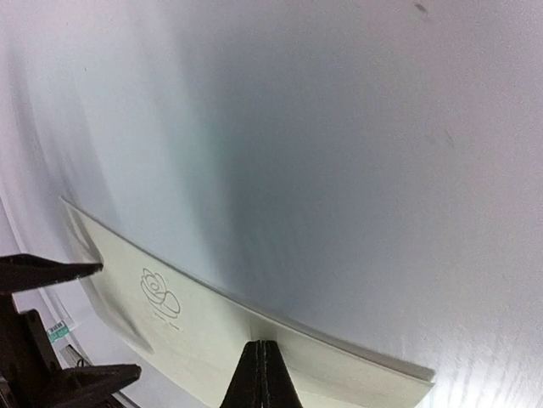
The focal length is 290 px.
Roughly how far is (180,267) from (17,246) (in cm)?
65.1

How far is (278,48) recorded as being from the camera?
55mm

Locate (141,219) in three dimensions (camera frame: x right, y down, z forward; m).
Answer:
(-0.048, 0.006, 0.106)

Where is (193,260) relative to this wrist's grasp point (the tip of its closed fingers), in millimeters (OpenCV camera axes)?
(-24, -33, 3)

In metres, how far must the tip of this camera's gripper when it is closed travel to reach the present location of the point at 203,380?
0.074

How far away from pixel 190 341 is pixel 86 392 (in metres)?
0.085

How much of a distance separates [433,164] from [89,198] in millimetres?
146

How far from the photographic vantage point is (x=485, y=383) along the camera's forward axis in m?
0.053

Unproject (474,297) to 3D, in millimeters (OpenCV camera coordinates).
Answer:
(45, 20, 50)

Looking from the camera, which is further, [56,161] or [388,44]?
[56,161]

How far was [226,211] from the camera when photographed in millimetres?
79

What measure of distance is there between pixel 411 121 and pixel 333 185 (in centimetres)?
2.1

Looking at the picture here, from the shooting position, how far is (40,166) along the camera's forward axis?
171mm

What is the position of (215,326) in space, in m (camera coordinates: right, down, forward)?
(-0.019, 0.048, 0.107)

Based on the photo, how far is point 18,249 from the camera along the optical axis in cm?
48.6

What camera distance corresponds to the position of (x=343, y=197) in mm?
60

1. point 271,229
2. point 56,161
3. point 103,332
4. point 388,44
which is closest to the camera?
point 388,44

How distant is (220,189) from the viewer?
0.254 ft

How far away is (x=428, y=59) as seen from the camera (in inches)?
1.61

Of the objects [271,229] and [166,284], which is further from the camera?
[166,284]

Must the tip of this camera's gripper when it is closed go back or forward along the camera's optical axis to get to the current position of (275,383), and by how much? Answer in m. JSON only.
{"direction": "back", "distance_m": 0.027}

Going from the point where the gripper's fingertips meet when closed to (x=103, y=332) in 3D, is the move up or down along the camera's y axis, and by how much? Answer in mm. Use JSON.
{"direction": "down", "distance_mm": 69}

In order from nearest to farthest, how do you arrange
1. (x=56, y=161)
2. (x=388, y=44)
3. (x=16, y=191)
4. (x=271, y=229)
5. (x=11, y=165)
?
(x=388, y=44), (x=271, y=229), (x=56, y=161), (x=11, y=165), (x=16, y=191)

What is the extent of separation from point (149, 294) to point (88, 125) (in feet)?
0.272

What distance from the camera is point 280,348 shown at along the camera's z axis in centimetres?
9.0

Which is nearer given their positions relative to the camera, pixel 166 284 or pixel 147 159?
pixel 147 159
